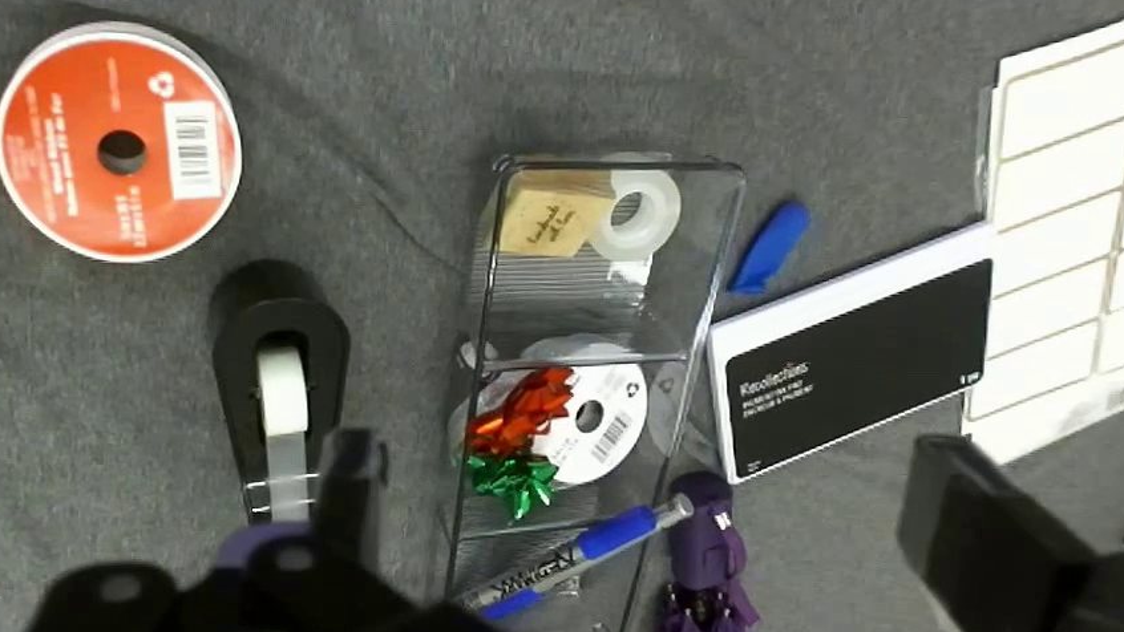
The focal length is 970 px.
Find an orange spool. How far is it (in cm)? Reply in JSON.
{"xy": [87, 186], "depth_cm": 41.8}
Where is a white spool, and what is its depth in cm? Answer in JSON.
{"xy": [611, 445], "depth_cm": 57.1}
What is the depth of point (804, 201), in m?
0.566
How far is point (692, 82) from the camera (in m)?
0.506
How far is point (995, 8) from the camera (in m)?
0.536
